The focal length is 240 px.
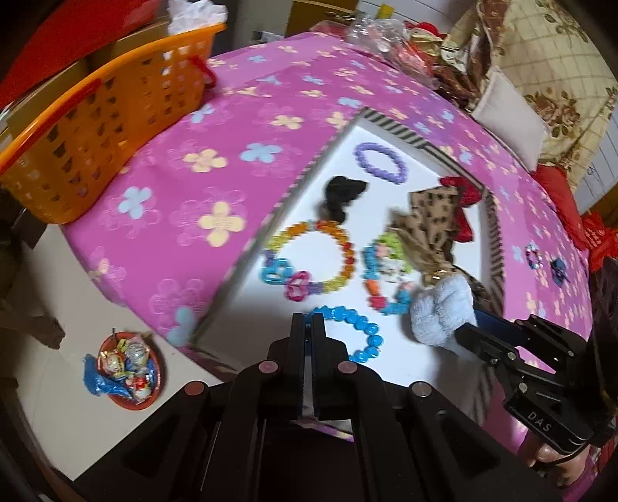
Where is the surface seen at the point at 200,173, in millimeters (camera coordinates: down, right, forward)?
(-81, -103, 198)

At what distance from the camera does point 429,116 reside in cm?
40.5

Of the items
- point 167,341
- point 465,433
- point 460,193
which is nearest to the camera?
point 465,433

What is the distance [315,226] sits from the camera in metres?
0.195

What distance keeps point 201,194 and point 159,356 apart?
51.4 cm

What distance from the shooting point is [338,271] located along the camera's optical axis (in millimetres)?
184

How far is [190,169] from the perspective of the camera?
197mm

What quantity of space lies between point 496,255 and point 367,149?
20.3 cm

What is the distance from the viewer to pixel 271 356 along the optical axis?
86mm

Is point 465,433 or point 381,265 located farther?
point 381,265

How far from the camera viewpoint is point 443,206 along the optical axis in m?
0.175

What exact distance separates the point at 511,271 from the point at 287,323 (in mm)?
331

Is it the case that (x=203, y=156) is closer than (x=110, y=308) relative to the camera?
Yes

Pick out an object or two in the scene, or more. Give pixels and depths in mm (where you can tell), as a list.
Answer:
- beaded bracelet (533, 257)
- fluffy white scrunchie (440, 313): 144 mm
- orange basket (97, 116)
- blue bead bracelet (355, 332)
- dark blue clip (558, 268)

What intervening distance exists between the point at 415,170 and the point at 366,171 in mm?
84

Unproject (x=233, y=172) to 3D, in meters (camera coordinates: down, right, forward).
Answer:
(-0.083, -0.072, 0.208)

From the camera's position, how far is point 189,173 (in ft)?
0.640

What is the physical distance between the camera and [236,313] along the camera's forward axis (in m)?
0.155
